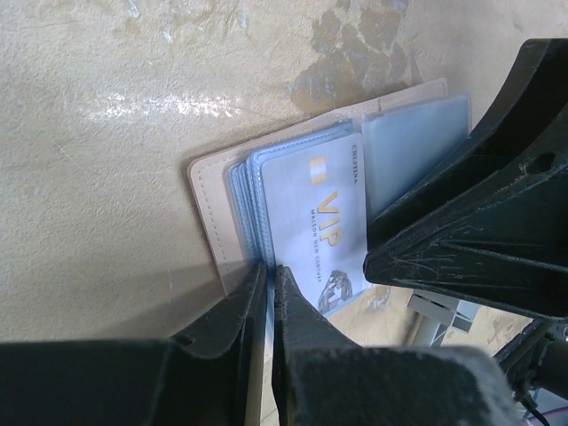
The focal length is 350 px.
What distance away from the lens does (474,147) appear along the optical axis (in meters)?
0.154

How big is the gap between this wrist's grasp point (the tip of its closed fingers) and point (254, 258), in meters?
0.010

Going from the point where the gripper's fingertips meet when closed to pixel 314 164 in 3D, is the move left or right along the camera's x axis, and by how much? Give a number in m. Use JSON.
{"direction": "right", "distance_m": 0.019}

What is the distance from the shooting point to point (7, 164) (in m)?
0.097

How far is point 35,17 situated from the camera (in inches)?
3.71

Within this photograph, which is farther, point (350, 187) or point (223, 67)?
point (350, 187)

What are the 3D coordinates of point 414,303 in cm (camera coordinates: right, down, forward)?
(8.5, 6.0, 23.5)

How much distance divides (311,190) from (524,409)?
447 mm

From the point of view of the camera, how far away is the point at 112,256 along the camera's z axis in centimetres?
11.8

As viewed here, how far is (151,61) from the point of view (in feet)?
0.372

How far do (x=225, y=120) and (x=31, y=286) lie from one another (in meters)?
0.085

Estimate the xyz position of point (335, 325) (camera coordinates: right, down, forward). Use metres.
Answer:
(0.026, 0.062, 0.196)

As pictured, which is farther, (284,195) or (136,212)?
(284,195)

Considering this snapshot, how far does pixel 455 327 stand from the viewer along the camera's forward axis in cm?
22.1

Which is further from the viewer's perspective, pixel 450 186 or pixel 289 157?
pixel 450 186

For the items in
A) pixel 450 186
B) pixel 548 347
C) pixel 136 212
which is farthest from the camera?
pixel 548 347

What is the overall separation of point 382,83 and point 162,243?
0.135m

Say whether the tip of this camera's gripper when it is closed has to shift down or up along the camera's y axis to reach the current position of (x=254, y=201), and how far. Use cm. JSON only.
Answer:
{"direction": "up", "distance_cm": 3.0}

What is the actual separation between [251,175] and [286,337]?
2.89 inches

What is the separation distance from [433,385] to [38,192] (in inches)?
4.56

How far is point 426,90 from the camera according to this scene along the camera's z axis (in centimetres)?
20.2

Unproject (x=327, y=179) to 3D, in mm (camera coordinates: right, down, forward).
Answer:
(17, -16, 151)

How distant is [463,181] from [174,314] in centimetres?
14.0

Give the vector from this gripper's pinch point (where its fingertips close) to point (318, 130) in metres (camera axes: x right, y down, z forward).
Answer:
(0.021, -0.064, 0.012)

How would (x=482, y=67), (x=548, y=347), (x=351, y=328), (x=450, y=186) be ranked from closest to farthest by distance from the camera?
(x=450, y=186)
(x=351, y=328)
(x=482, y=67)
(x=548, y=347)

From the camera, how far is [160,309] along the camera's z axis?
0.132m

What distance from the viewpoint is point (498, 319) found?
349mm
